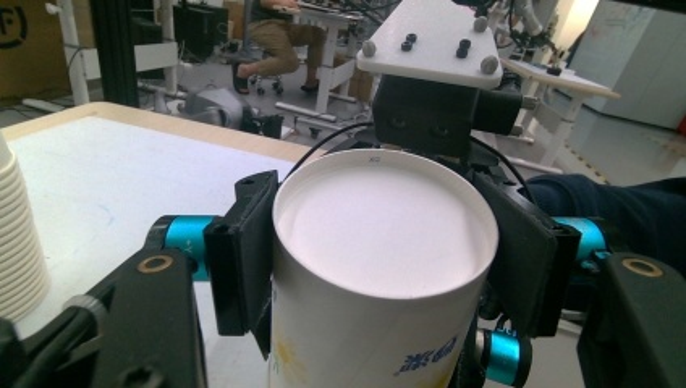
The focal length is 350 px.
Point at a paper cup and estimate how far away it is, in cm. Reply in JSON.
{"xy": [384, 222], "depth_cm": 8.6}
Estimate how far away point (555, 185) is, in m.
0.25
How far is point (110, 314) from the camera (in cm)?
5.5
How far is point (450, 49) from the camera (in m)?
0.14
